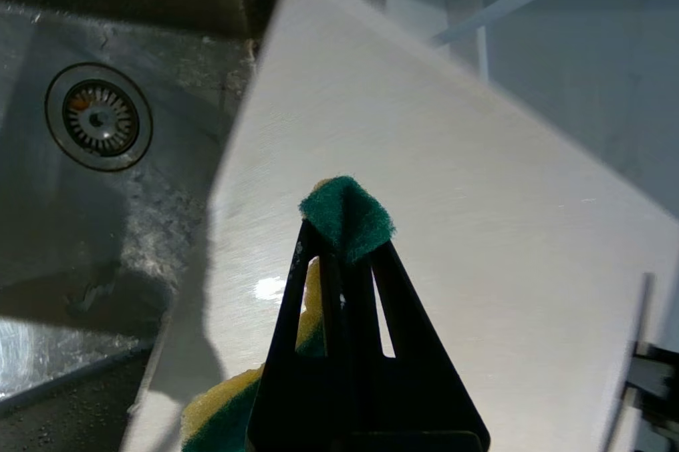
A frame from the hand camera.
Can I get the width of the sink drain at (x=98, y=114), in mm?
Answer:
115 mm
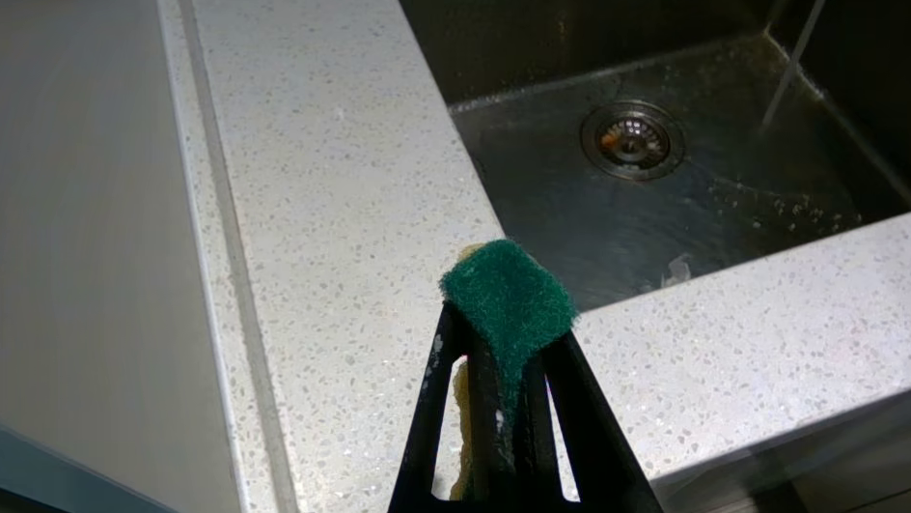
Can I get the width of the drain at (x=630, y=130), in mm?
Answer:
116 mm
